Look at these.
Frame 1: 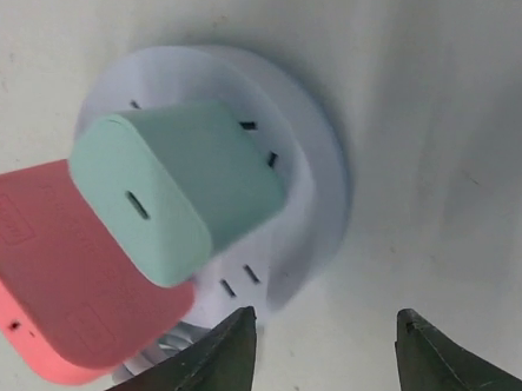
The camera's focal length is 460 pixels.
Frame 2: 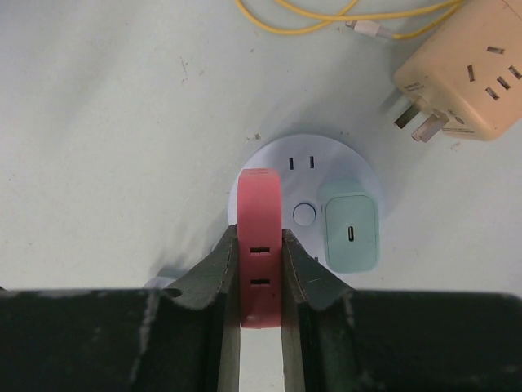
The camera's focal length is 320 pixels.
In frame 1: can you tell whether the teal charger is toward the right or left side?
Left
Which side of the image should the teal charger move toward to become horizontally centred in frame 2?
Left
